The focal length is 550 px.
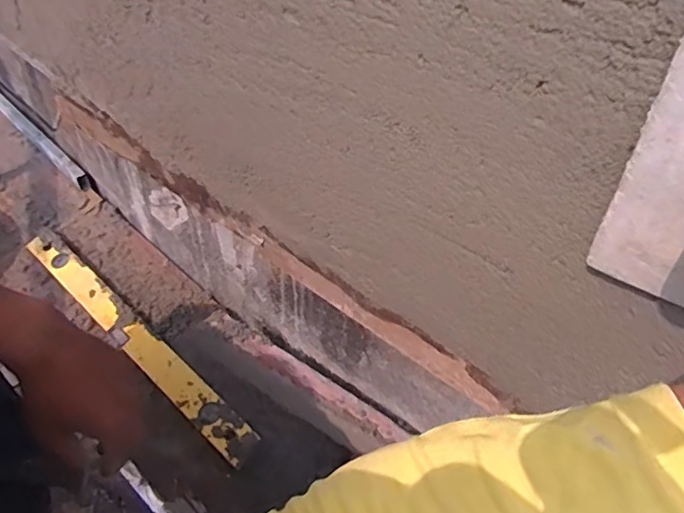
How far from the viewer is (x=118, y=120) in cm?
71.9

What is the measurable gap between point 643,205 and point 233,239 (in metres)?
0.572

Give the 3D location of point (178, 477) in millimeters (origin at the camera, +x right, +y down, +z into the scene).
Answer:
(-225, 304, 755)

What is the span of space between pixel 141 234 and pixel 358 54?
76.2 cm

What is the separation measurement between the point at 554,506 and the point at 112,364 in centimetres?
35.4

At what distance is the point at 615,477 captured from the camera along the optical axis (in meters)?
0.235

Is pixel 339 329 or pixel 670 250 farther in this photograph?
pixel 339 329

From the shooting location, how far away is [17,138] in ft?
4.012

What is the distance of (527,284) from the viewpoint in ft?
1.361

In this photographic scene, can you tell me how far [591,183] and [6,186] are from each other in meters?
1.186

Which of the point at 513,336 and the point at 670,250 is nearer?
the point at 670,250

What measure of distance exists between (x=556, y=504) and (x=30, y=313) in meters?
0.392

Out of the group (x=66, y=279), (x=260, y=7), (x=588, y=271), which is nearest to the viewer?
(x=588, y=271)

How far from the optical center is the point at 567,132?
1.072 ft

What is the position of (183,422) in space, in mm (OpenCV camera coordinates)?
(-228, 239, 792)

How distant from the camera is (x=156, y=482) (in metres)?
0.753

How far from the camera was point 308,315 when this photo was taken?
0.751 m

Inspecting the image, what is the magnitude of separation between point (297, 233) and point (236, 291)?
0.329 m

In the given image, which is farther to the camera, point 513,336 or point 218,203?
point 218,203

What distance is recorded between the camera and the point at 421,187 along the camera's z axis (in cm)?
42.7

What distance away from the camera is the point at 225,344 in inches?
28.23

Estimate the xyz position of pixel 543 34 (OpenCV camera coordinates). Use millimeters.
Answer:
(110, -121, 304)

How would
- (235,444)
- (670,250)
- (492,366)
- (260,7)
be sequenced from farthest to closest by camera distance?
(235,444)
(492,366)
(260,7)
(670,250)
